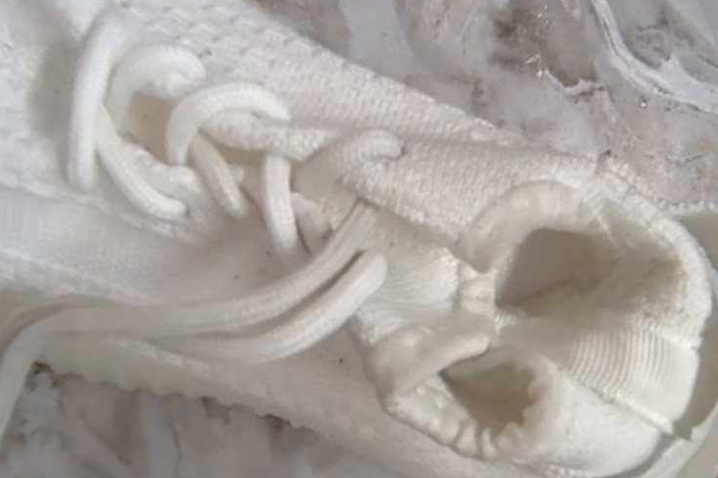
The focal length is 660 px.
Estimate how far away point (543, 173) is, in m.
0.11
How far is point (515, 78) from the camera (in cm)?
18.3
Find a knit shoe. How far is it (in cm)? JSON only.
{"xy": [26, 102], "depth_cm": 12.8}
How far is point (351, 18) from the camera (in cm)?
17.5
